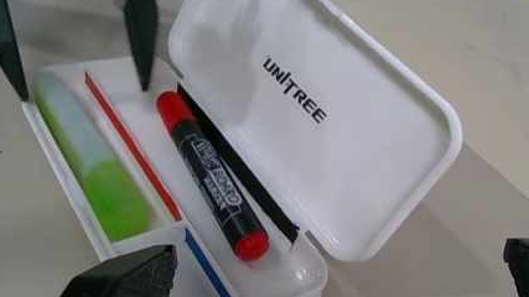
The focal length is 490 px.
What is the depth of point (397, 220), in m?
0.217
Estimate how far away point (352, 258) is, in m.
0.233
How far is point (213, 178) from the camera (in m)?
0.252
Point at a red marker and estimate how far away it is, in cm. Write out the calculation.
Position in the image: (245, 235)
Edges: (197, 183), (224, 167)
Size in the image = √((224 - 197)² + (183 - 167)²) = 31 px
Real size ≈ 1.6 cm
Depth = focal length · real size / size in the image = 490 · 1.6 / 31 = 25.3 cm
